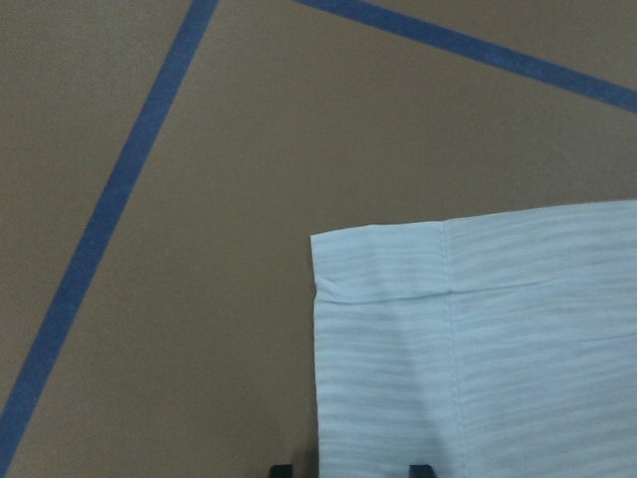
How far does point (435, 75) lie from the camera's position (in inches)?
7.29

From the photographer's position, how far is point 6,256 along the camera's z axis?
166 millimetres

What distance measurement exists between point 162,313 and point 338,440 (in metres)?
0.07

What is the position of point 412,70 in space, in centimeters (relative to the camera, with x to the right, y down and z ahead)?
(3.7, -6.9, 18.6)

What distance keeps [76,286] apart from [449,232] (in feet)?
0.45

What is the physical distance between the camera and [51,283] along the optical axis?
164 mm

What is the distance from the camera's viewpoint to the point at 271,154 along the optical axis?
177mm

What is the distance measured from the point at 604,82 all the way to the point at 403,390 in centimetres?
14.7

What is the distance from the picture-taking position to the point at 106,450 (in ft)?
0.50

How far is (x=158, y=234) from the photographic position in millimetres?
169

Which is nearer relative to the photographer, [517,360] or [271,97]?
[517,360]

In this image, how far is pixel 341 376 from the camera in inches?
6.28

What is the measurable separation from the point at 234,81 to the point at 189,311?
9.1 cm

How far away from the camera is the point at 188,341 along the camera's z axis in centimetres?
16.2

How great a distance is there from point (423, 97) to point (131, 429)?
162 mm

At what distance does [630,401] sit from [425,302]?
0.255 ft

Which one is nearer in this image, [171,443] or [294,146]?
[171,443]

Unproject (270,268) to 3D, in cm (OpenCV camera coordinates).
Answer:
(-1.8, 1.0, 16.8)

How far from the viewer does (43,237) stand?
16.8cm

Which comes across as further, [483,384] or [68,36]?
[68,36]

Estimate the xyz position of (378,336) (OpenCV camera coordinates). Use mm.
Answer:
(21, 33, 163)
